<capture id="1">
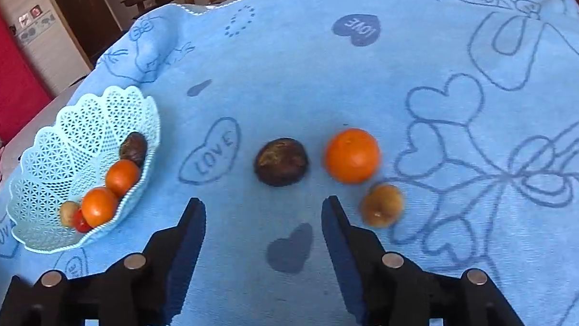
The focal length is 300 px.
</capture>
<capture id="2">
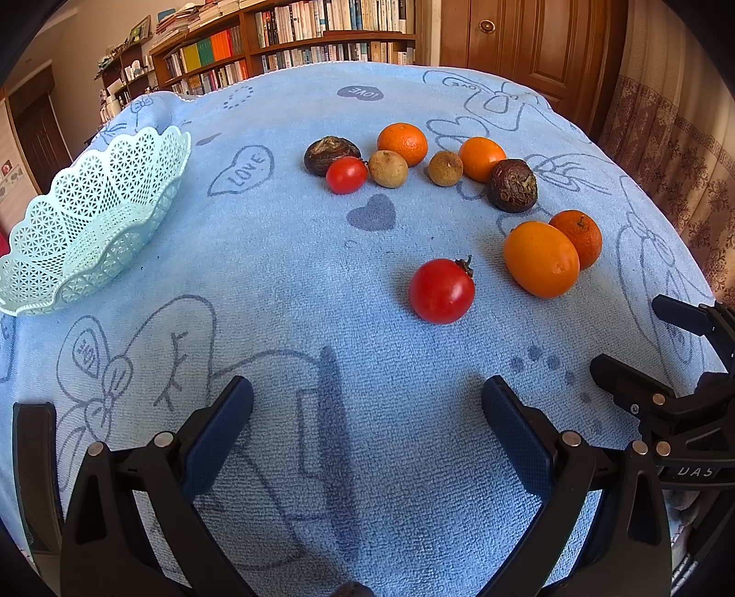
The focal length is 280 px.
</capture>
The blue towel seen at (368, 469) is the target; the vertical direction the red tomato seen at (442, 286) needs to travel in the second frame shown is down.
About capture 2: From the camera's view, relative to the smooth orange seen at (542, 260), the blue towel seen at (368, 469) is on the left.
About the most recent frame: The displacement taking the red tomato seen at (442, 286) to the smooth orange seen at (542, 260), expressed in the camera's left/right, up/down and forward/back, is 5.3 cm to the right, 1.4 cm up and 0.2 cm forward.
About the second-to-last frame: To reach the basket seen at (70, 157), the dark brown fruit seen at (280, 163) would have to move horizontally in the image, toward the left.
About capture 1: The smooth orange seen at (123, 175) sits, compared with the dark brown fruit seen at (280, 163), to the left in the photo.
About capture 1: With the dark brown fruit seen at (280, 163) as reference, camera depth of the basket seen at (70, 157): farther.
